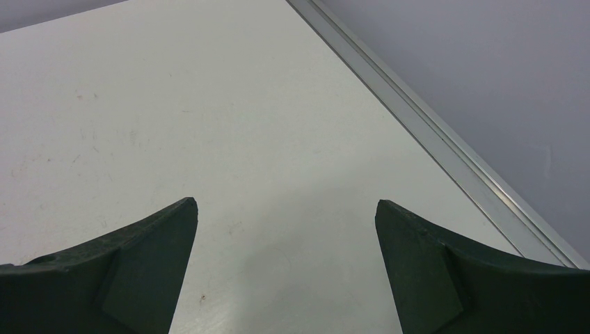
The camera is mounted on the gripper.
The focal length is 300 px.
Which is further off, the spot at column 381, row 179 or the spot at column 361, row 276?
a. the spot at column 381, row 179
b. the spot at column 361, row 276
=> a
From the camera, how far is the spot at column 56, row 27?
a. 18 centimetres
b. 38 centimetres
c. 8 centimetres
d. 83 centimetres
=> b
what's the real distance the spot at column 18, row 252 to the spot at column 361, row 276
a. 56 centimetres
b. 26 centimetres
c. 18 centimetres
d. 38 centimetres
=> b
Which one is more in the foreground, the spot at column 110, row 67 or the spot at column 452, row 300?
a. the spot at column 110, row 67
b. the spot at column 452, row 300
=> b
How far apart are the spot at column 56, row 27 and the spot at column 158, row 289 in real space, point to point?
a. 64 centimetres
b. 44 centimetres
=> b
Compared with the spot at column 158, row 289, is the spot at column 18, row 252 farther from the camera?
a. No
b. Yes
=> b
How far off is the spot at column 452, row 300 from the spot at column 381, row 179?
a. 19 centimetres
b. 12 centimetres
=> a
